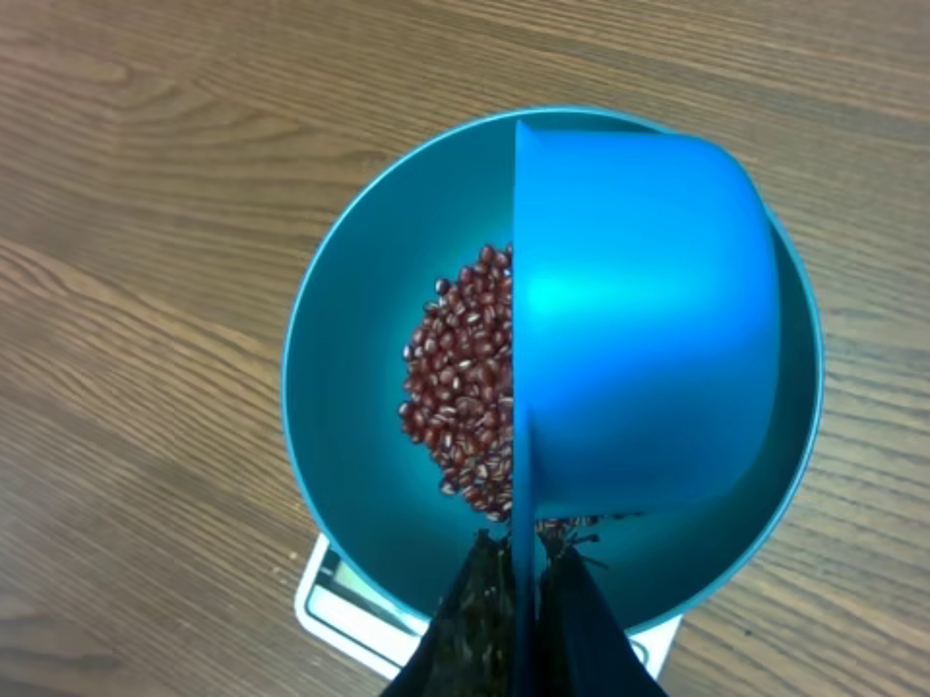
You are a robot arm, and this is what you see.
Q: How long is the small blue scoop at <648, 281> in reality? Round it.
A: Maybe 7 cm.
